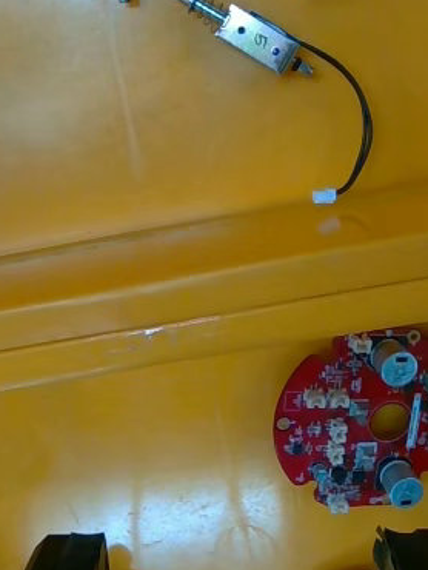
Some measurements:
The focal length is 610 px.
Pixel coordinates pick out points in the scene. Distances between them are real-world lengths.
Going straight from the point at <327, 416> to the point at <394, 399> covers 3.3 centimetres.
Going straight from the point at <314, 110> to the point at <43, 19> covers 11.4 centimetres.
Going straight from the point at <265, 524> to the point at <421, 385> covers 10.7 centimetres.
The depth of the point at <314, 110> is 24.3 centimetres.
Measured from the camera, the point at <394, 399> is 27.4 centimetres away.
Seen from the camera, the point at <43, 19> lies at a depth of 24.0 centimetres.
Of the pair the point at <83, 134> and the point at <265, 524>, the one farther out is the point at <265, 524>.
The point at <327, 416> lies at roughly 27.0 centimetres from the camera.
